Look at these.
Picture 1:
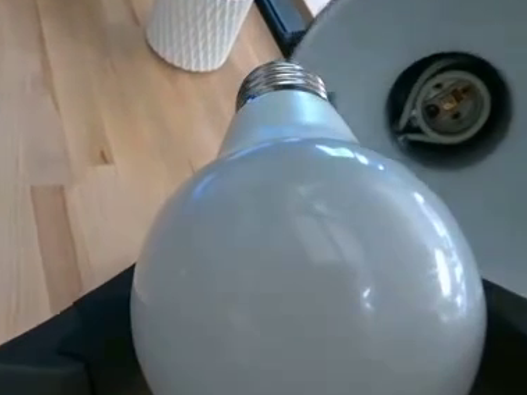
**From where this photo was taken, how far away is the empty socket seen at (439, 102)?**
0.232 m

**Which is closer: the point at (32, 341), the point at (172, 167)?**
the point at (32, 341)

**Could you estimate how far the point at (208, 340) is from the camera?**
0.063 m

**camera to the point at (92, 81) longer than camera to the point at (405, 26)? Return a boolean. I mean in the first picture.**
true

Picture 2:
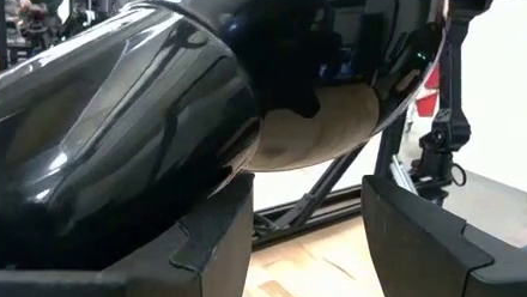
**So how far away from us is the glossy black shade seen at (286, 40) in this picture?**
0.090 m

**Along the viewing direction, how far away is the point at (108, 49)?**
0.083 m

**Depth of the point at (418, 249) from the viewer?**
0.073 m

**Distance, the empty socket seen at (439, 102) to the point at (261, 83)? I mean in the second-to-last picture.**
0.139 m

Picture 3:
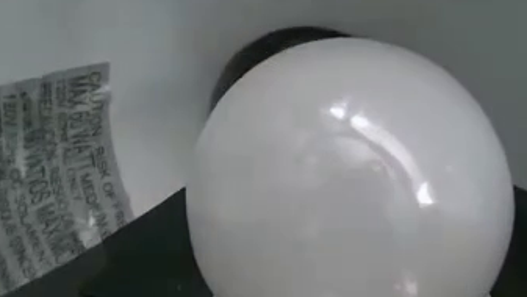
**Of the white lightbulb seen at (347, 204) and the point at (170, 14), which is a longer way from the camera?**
the point at (170, 14)

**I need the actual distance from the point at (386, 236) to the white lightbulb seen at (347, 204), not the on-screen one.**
0.007 m

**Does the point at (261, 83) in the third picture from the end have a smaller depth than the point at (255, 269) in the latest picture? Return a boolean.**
false

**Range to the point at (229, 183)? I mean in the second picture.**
0.098 m

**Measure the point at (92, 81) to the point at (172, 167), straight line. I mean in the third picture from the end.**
0.146 m

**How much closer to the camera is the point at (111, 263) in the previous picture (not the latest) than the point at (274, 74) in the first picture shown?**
0.051 m

